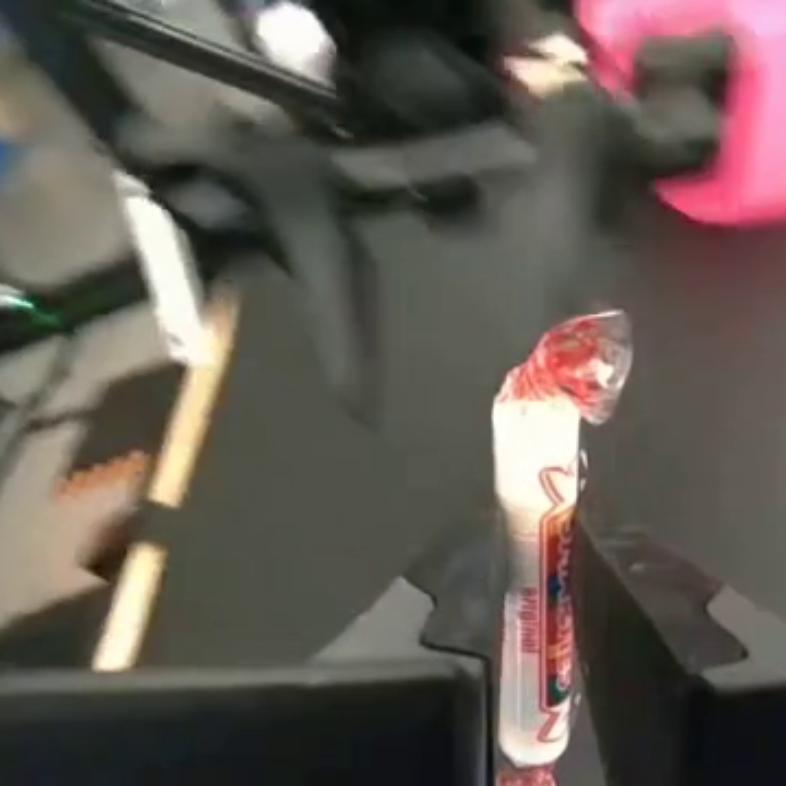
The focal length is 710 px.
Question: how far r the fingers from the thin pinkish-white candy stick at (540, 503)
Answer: Around 0.011 m

